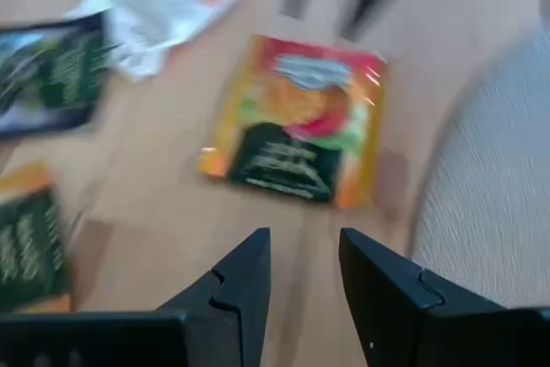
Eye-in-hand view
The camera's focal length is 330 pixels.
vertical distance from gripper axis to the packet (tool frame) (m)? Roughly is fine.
up 0.03 metres
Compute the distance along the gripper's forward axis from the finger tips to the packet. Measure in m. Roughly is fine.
~0.04 metres
